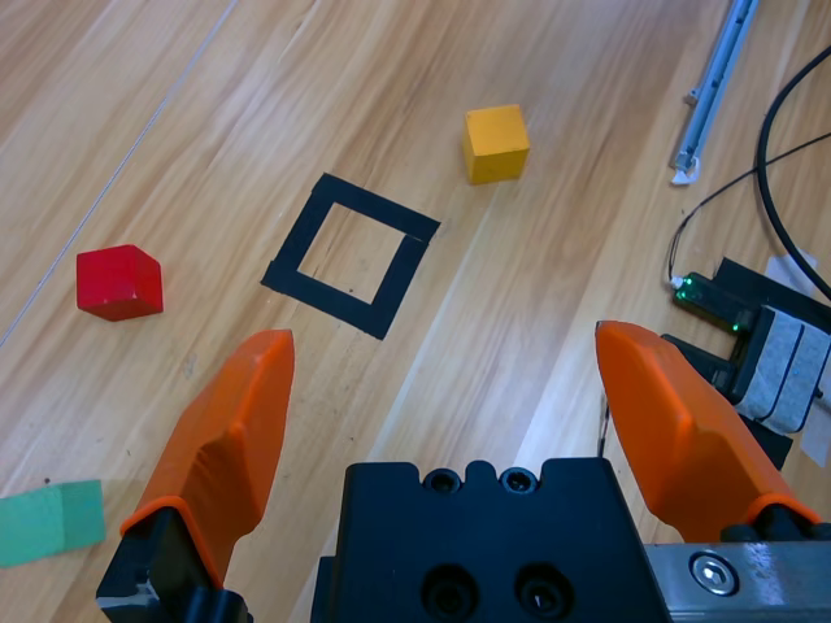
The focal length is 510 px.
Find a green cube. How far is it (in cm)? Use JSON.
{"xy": [51, 523], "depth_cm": 30.6}
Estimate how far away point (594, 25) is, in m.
0.436
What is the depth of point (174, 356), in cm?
37.2
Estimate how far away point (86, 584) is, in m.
0.334
